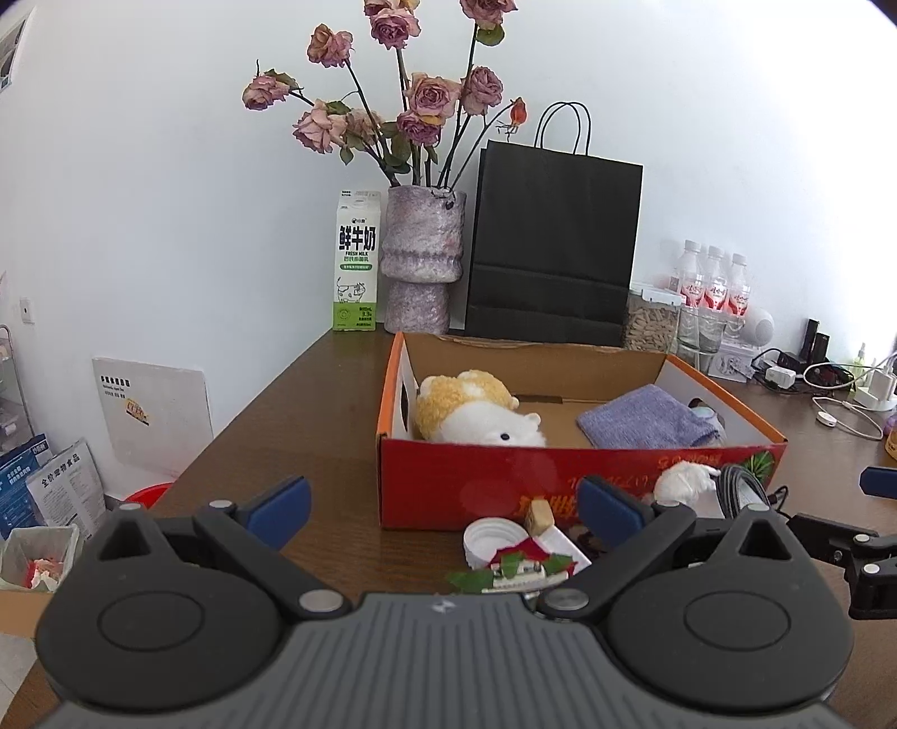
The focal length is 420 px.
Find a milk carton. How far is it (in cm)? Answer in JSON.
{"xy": [359, 208], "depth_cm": 62.3}
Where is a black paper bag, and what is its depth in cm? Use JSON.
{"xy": [555, 224], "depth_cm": 60.2}
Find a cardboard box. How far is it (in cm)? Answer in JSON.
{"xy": [431, 484], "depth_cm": 24.7}
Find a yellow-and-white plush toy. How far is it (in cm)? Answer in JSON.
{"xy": [465, 408], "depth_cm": 32.9}
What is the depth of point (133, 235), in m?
0.737
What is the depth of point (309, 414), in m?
0.409
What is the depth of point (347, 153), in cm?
52.8
